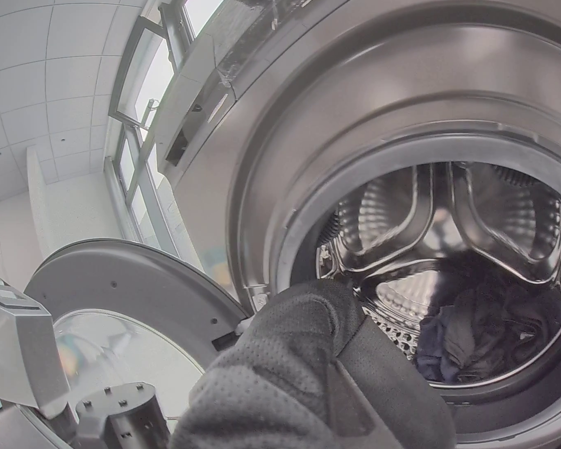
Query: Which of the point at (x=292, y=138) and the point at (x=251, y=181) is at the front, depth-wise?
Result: The point at (x=292, y=138).
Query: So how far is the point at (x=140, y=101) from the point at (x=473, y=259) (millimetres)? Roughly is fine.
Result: 2867 mm.
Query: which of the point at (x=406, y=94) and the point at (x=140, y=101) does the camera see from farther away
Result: The point at (x=140, y=101).
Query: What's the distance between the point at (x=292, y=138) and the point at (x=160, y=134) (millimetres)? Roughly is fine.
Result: 258 mm.
